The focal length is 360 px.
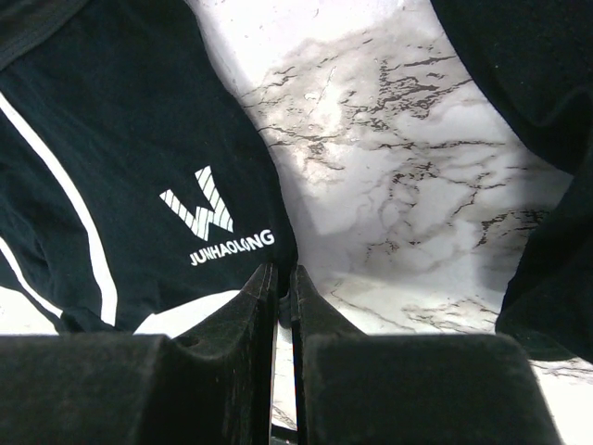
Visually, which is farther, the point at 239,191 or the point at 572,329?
the point at 239,191

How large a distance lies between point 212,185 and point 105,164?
0.194 ft

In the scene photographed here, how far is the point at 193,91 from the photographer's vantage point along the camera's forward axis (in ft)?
0.436

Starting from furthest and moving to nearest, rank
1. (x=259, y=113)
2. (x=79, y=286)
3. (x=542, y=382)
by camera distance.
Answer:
(x=79, y=286) > (x=259, y=113) > (x=542, y=382)

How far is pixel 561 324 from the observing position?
0.269 feet

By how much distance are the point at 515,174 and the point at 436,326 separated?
70 mm

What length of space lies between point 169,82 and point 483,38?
105mm

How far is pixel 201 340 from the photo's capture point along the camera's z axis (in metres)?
0.072

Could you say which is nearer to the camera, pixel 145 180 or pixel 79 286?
pixel 145 180

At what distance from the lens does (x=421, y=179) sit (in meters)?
0.121

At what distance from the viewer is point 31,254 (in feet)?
0.759

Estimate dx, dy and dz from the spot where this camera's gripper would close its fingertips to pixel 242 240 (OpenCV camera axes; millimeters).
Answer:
(-18, -13, 6)

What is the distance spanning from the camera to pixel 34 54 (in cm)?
15.2

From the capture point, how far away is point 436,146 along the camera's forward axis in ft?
0.371

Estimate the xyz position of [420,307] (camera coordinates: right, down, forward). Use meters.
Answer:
(0.049, 0.033, 0.147)

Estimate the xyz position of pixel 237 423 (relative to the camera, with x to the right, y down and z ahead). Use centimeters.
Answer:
(-1.2, 3.9, 7.1)

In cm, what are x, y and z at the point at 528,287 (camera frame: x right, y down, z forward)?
(6.5, 1.8, 10.2)

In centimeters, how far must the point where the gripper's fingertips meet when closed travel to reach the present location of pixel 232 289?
4.0

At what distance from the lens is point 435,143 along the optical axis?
0.113 m

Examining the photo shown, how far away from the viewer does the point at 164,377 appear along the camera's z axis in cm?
4.3

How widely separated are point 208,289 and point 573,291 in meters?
0.149

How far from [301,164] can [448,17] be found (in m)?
0.065

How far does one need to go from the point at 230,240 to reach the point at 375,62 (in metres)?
0.091

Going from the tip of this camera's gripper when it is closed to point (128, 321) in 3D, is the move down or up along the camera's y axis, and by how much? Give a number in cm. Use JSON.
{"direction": "down", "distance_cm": 4.0}

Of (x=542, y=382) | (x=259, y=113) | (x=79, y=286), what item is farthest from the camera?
(x=79, y=286)

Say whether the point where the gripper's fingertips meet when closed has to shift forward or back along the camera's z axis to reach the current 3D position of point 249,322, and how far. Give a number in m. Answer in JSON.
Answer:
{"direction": "back", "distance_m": 0.062}
